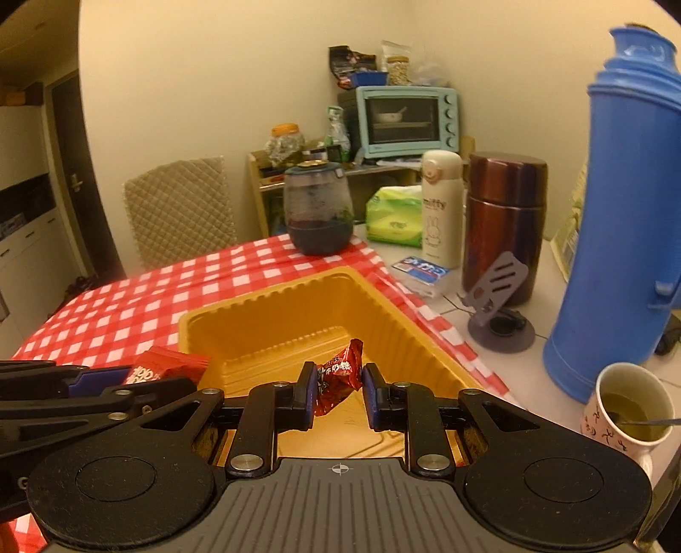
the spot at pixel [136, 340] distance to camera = 40.6 cm
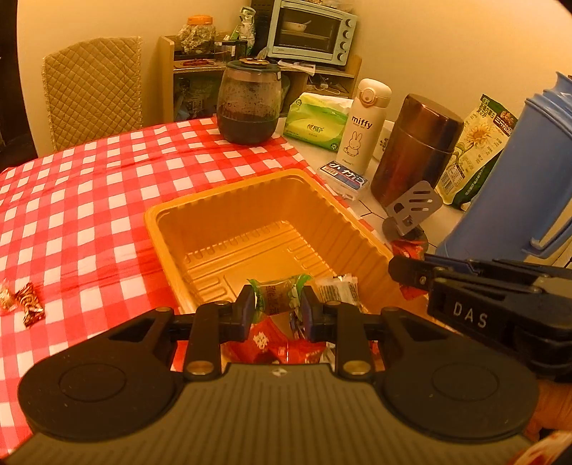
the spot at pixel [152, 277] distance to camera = 27.6 cm
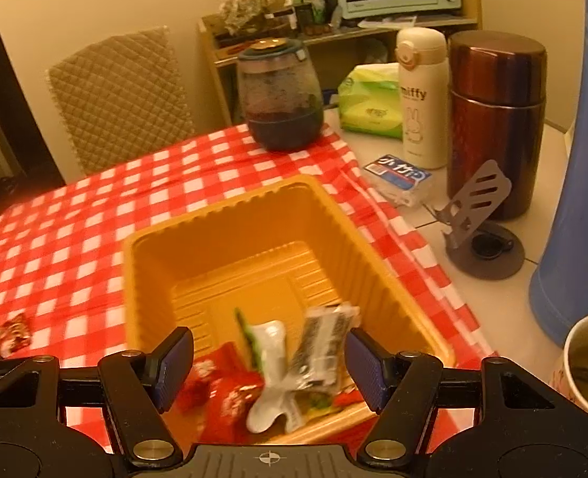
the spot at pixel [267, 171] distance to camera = 56.9 cm
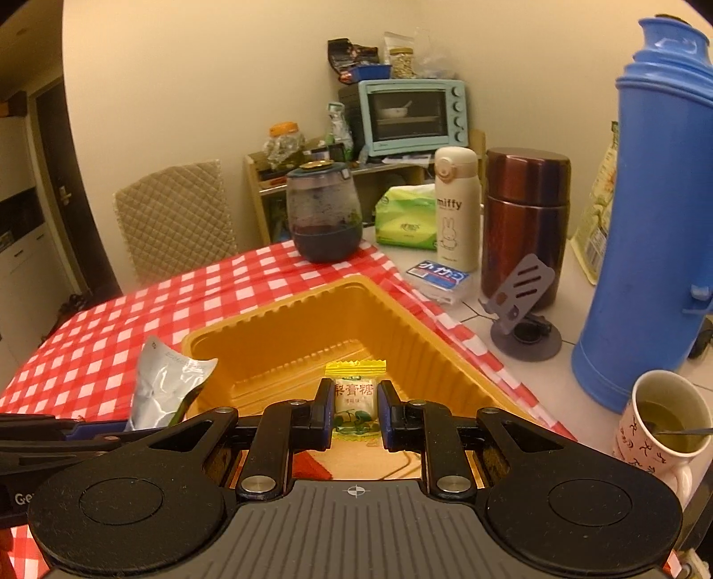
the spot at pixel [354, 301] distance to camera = 37.0 cm
